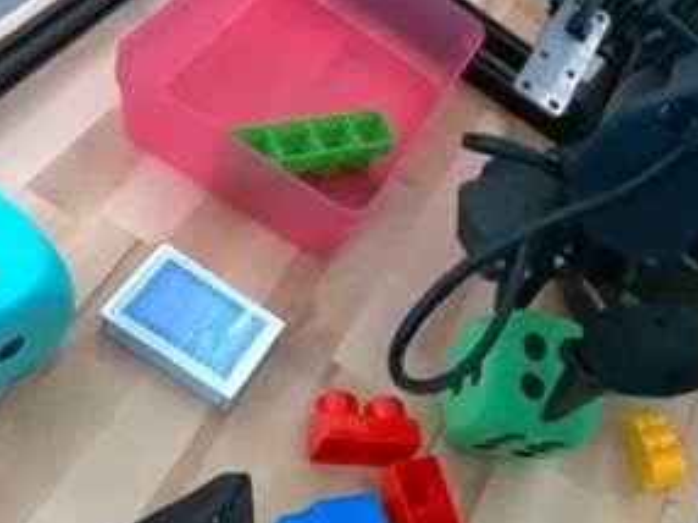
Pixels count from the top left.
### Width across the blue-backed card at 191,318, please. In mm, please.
Around 91mm across.

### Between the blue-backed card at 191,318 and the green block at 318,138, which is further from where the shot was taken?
It would be the green block.

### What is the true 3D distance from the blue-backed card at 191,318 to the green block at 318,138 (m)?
roughly 0.168m

